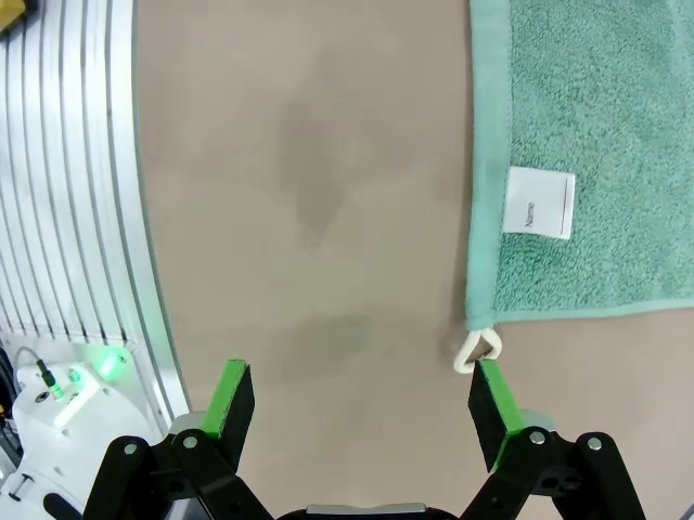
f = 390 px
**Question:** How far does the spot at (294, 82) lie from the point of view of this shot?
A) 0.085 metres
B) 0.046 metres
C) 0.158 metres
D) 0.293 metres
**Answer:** C) 0.158 metres

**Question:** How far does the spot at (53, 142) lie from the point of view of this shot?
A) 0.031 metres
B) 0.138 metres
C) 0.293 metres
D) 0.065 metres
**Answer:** C) 0.293 metres

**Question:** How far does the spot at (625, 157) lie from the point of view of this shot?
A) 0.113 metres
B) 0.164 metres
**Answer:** B) 0.164 metres

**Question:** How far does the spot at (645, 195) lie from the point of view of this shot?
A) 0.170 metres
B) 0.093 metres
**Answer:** A) 0.170 metres

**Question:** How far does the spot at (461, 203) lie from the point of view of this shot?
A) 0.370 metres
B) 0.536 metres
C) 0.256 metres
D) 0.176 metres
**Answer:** D) 0.176 metres

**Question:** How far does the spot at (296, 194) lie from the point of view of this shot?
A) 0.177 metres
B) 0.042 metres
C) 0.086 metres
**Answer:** A) 0.177 metres

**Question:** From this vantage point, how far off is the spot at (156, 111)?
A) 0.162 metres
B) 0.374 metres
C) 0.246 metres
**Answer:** A) 0.162 metres

